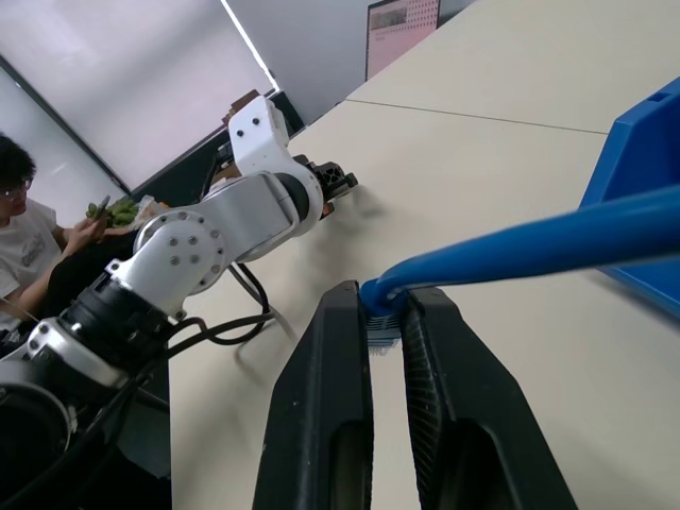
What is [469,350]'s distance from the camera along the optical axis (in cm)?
6.9

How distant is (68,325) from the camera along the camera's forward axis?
25.1 cm

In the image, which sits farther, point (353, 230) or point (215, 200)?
point (353, 230)

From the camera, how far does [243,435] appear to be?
28.8cm

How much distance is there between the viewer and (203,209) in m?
0.276

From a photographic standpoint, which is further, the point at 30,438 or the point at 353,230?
the point at 353,230

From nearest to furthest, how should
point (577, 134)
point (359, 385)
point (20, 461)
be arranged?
point (359, 385) < point (20, 461) < point (577, 134)

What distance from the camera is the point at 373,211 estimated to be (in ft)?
1.320

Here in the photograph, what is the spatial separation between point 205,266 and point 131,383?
8.9cm

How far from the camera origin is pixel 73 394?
248 mm

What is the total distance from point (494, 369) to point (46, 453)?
259 mm

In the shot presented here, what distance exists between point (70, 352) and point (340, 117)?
0.529 m

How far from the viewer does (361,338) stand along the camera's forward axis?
74 mm

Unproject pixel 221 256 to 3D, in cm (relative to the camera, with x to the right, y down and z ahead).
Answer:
(-7.5, 0.2, 28.0)

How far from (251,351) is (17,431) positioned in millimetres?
163

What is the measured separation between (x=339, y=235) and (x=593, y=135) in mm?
221

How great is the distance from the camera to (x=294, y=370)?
0.224 ft

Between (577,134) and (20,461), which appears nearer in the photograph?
(20,461)

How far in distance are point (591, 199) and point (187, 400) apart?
323mm

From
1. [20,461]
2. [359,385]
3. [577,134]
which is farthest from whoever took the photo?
[577,134]

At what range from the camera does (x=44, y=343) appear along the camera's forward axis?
0.246m

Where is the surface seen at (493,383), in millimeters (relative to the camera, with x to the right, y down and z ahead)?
(24, 20, 64)

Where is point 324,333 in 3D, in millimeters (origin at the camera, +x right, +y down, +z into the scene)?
(-2, 14, 73)
